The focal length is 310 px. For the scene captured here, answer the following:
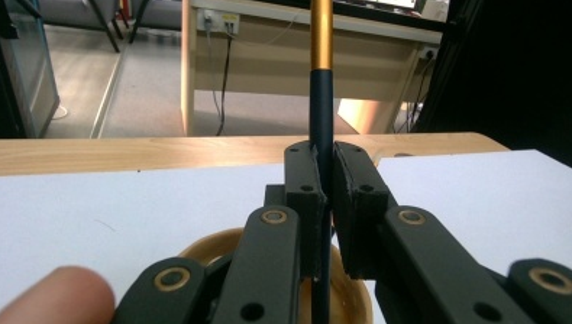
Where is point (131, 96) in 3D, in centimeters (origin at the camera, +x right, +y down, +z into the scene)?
(-102.5, -43.6, 208.0)

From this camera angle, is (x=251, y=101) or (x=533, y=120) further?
(x=251, y=101)

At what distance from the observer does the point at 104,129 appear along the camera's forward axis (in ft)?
5.454

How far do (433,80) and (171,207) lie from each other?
140.5 centimetres

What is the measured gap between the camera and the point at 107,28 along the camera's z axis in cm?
273.8

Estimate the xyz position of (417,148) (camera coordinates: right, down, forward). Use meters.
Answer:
(0.201, -0.021, 0.475)

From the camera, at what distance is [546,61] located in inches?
37.68

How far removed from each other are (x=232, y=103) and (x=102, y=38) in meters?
1.966

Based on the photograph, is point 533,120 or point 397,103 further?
point 397,103

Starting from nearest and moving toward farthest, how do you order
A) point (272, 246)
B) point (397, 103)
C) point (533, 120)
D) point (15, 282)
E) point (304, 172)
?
point (272, 246) → point (304, 172) → point (15, 282) → point (533, 120) → point (397, 103)

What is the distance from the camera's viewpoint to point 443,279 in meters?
0.054

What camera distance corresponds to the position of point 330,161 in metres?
0.111

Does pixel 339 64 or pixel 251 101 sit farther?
pixel 251 101

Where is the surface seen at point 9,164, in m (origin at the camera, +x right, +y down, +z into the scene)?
(-0.252, 0.002, 0.286)

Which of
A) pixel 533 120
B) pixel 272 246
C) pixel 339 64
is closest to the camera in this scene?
pixel 272 246

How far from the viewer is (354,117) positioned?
6.999 ft

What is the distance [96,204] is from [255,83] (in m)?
1.312

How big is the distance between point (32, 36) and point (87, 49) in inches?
69.32

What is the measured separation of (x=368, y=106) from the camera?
1959 mm

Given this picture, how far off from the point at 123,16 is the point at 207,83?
9.658 feet

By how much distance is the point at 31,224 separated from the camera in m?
0.212

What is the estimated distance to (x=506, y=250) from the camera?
0.898ft

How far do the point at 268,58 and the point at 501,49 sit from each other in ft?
3.003
